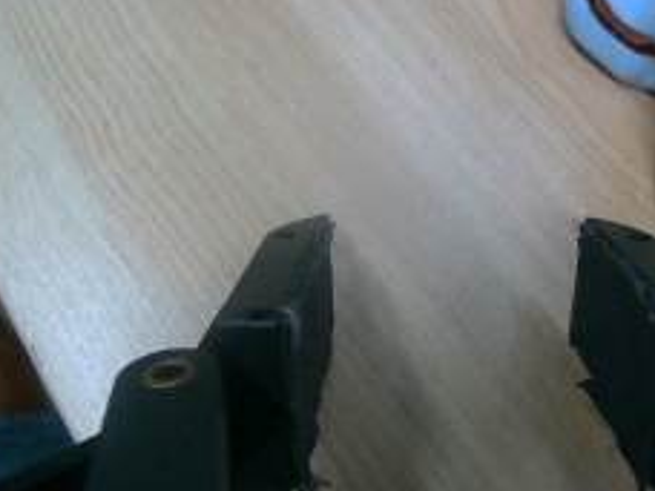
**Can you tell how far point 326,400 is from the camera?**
about 11.0cm

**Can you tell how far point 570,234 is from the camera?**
about 11.9cm

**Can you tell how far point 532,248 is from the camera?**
about 11.9cm

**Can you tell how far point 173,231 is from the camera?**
about 12.4cm

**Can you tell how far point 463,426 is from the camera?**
about 10.7cm

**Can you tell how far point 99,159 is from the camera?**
about 13.1cm

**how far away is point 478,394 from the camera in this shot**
about 10.9cm

